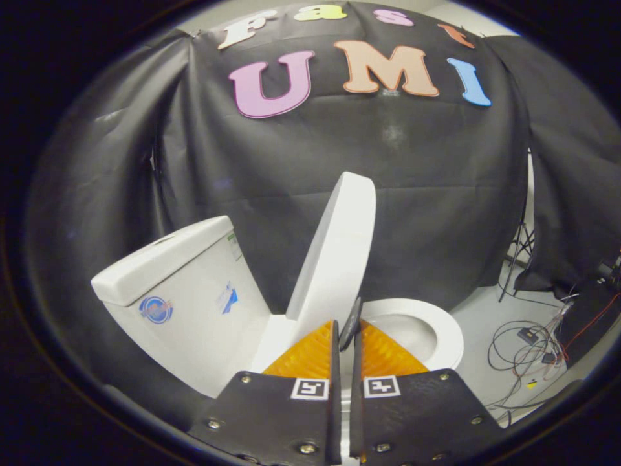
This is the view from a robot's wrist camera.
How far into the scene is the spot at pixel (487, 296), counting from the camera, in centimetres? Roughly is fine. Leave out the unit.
84
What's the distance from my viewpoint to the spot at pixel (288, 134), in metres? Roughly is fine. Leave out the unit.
0.65
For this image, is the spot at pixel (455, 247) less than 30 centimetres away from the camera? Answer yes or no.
No.
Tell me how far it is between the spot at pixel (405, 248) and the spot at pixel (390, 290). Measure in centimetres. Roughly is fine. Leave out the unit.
21
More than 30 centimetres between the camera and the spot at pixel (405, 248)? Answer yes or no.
Yes.
